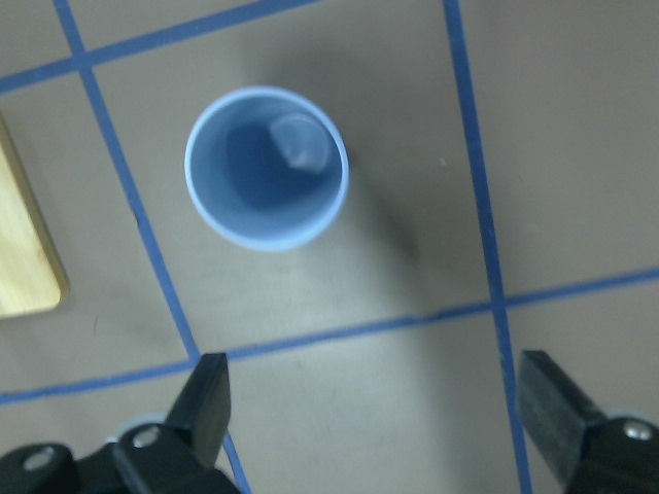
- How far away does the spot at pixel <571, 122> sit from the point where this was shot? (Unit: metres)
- about 0.312 metres
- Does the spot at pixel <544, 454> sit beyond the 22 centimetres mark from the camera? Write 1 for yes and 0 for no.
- 0
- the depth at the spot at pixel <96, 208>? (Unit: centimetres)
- about 34.7 centimetres
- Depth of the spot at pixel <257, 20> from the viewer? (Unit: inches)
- about 11.9 inches
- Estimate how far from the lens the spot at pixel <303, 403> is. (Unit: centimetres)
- about 39.0 centimetres
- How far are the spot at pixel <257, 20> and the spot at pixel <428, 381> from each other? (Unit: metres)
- about 0.287 metres
